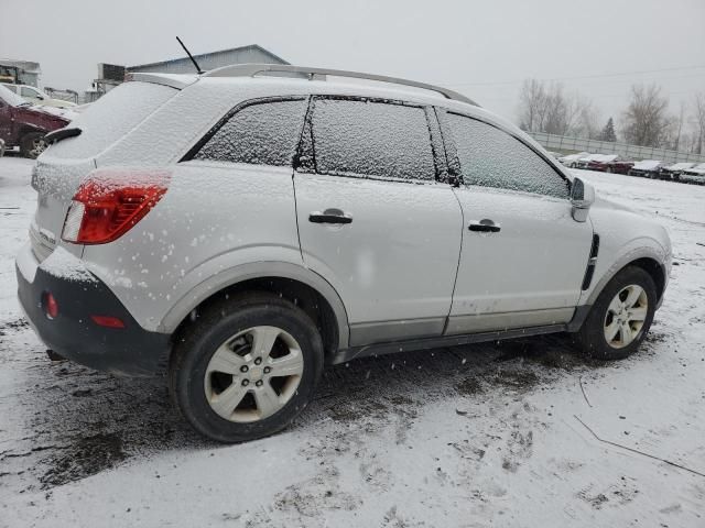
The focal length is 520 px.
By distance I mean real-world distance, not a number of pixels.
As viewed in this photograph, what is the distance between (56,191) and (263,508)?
1.69 m

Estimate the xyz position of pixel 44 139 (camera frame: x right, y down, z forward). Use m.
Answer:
(-1.72, -0.70, 2.89)

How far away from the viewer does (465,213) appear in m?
2.90

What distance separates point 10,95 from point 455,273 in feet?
44.1

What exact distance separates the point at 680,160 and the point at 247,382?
6573 cm

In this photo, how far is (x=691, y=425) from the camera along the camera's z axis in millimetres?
3043

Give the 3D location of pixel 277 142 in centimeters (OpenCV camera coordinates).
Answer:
(-37, -59, 251)

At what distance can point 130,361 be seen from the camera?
2277 mm

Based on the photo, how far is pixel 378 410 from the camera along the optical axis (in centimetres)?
294

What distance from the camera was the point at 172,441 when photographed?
2.53 m

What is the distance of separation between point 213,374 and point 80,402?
0.88m

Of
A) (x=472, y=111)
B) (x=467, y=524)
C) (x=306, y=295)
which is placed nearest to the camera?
(x=467, y=524)

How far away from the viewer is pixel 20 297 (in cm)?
258

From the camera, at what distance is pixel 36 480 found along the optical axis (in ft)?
7.12

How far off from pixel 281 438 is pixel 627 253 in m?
2.71

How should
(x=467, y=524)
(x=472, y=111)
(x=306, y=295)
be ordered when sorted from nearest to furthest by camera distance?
(x=467, y=524), (x=306, y=295), (x=472, y=111)

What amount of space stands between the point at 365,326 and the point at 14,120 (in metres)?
13.0

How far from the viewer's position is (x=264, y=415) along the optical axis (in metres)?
2.57

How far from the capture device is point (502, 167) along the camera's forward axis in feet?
10.5

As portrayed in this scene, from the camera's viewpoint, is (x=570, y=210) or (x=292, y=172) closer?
(x=292, y=172)

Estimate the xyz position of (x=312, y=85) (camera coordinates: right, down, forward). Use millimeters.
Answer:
(-209, -930, 2691)

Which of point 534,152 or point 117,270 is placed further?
point 534,152

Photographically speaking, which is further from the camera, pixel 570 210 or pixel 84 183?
pixel 570 210
